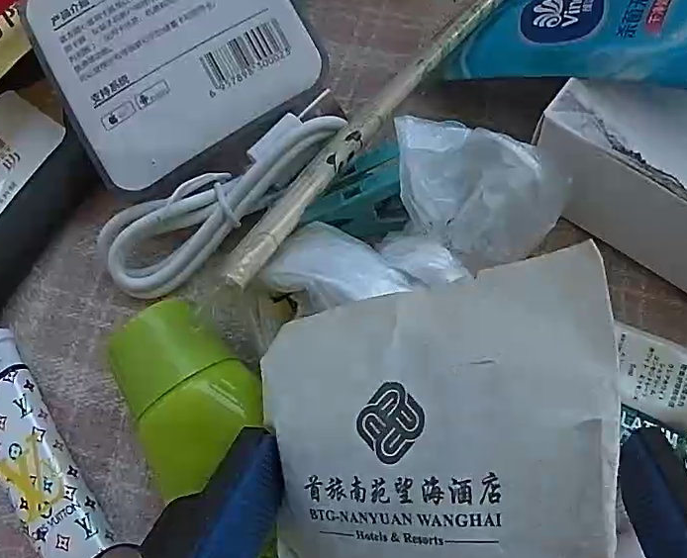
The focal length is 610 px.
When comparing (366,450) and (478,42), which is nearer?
(366,450)

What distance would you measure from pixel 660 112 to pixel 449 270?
0.221 ft

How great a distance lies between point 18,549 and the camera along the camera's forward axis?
0.136 m

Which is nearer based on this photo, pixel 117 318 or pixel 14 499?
pixel 14 499

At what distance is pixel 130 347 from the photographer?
13.1 centimetres

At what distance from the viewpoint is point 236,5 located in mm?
149

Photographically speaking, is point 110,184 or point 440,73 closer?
point 110,184

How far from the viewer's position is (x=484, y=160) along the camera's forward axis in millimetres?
128

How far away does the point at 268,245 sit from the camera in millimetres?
129

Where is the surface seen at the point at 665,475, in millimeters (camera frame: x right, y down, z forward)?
(52, 33, 86)

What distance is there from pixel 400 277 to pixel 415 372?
2.4cm

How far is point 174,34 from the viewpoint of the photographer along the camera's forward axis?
0.477 ft

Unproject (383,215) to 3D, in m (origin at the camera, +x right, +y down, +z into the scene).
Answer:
(0.010, -0.015, 0.146)

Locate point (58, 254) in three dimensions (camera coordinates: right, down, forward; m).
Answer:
(-0.085, -0.007, 0.166)

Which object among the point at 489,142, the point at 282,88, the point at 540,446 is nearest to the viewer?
the point at 540,446

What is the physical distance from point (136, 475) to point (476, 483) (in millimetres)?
89

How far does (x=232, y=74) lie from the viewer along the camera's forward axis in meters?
0.152

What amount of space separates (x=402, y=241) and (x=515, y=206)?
2.7cm

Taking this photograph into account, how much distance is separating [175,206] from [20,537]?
0.099 metres

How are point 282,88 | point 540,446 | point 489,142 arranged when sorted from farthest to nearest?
point 282,88 > point 489,142 > point 540,446

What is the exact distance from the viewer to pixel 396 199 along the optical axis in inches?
5.72

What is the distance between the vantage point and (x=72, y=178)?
0.167 metres

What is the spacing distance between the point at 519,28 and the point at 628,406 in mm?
110
